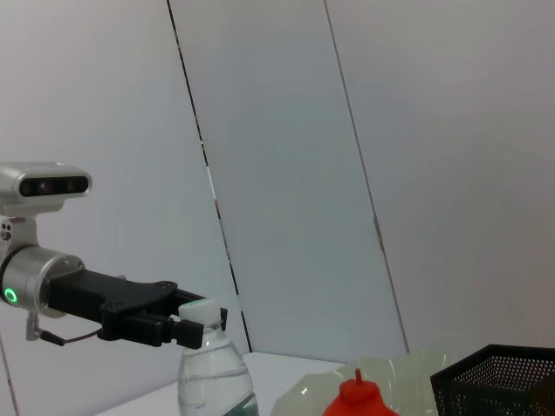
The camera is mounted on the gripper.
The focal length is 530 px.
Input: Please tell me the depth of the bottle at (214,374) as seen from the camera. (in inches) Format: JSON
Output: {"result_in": 16.1}
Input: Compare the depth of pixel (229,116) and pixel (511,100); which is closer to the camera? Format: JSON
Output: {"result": "pixel (511,100)"}
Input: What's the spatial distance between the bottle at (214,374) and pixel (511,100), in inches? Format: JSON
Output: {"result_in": 15.3}
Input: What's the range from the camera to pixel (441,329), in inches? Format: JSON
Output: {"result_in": 25.8}
